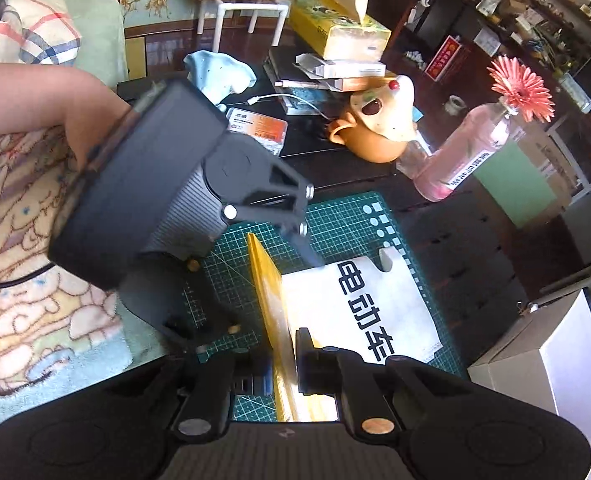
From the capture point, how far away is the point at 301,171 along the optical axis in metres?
0.407

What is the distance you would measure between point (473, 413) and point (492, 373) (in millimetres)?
331

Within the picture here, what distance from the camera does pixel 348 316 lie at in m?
0.327

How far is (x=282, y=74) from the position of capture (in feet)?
1.390

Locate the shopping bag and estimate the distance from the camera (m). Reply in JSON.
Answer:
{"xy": [375, 306], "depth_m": 0.342}

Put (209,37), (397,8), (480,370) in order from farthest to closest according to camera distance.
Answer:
(397,8), (209,37), (480,370)

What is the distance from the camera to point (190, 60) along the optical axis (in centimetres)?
35.7

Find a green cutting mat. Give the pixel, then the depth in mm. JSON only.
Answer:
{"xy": [329, 227], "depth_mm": 375}

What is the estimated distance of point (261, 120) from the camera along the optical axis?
0.390 metres

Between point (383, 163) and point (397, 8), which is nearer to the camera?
point (383, 163)

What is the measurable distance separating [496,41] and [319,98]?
1803mm

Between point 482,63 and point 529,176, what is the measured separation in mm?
827

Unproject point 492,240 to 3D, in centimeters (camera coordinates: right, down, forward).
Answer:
(35.7, -0.6, 48.2)

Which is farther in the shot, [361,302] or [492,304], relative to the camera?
[492,304]

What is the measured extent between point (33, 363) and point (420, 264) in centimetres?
45.2

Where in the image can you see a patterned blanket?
(16, 244)

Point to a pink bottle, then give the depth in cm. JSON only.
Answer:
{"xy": [467, 152], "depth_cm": 36.6}

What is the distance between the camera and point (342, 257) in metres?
0.361

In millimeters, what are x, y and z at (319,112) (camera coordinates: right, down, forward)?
(37, -196, 447)

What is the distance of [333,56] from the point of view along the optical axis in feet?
1.220

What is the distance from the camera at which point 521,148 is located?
47.45 inches
